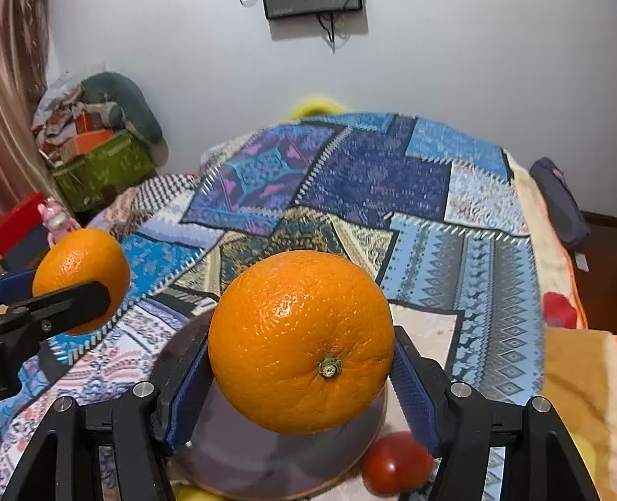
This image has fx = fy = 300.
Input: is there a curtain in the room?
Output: yes, there's a brownish curtain at the left edge.
Input: What distance separates pixel <257, 403> from the camera?
Output: The range from the camera to pixel <257, 403> is 8.0cm.
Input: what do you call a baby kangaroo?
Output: a baby kangaroo is called a joey.
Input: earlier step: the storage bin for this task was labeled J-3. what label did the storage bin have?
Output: it was J-3.
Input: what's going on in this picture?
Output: a gripper is holding an orange above a dark round plate on a bed with a patchwork cover, with another orange and a round red item also in view.
Input: How far does the camera sit from the red tomato at <395, 463>?
Output: From where the picture was taken, the red tomato at <395, 463> is about 14.1cm away.
